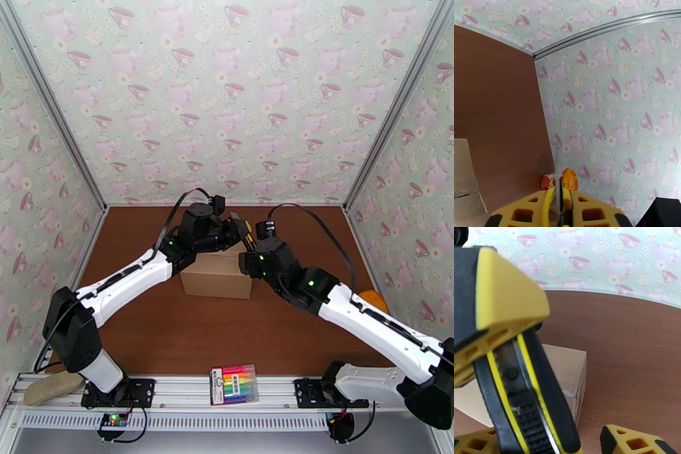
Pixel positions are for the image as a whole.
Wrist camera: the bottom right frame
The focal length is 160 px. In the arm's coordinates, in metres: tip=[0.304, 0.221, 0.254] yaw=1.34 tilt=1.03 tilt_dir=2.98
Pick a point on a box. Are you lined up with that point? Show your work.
Box: pixel (565, 369)
Where the gripper would land if lowered straight down: (562, 430)
Offset right in the picture ≈ -0.002 m
Offset up in the picture ≈ 0.079 m
Picture right, in the arm's axes = (cos(yaw), sin(yaw)) = (cos(1.34), sin(1.34)) = (0.229, 0.973)
Picture up, in the arm's axes = (-sin(yaw), cos(yaw)) = (-0.973, 0.229)
Move = offset right * picture right + offset up * picture up = -0.002 * (0.229, 0.973) + 0.079 * (-0.973, 0.229) = (-0.077, 0.016) m
New position = tip + move = (0.304, 0.221) + (-0.077, 0.016) = (0.227, 0.237) m
Length of the move = sqrt((-0.077)^2 + 0.016^2) = 0.079 m
Lined up (within 0.02 m)? 0.079 >= 0.02, so no
